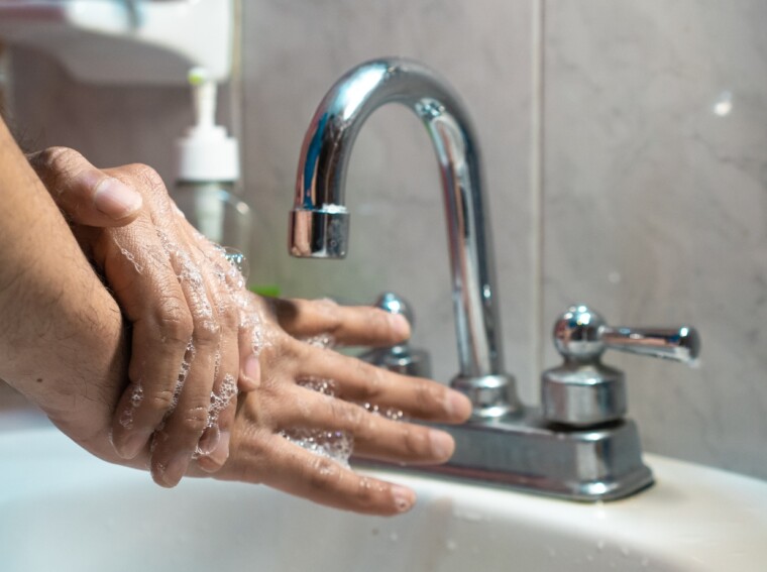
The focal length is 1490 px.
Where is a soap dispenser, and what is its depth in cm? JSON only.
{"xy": [211, 173], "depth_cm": 73.2}
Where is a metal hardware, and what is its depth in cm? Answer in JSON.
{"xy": [499, 420], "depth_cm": 62.2}
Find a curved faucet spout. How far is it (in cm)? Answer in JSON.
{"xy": [459, 207], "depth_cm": 62.5}
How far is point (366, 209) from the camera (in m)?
0.735
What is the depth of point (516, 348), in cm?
69.5
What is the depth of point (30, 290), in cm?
49.0
